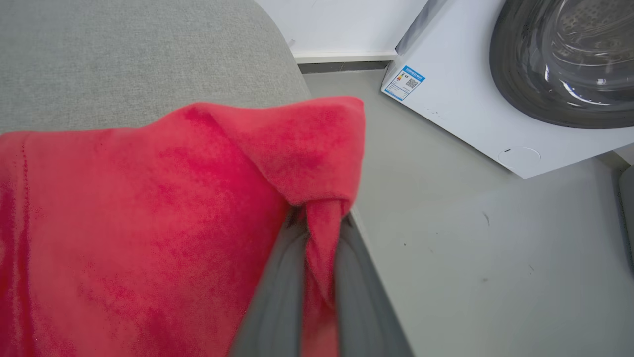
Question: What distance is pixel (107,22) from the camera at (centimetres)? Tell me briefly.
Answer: About 19.7 cm from the camera.

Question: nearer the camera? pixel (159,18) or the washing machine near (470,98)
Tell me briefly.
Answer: Pixel (159,18), by the look of it.

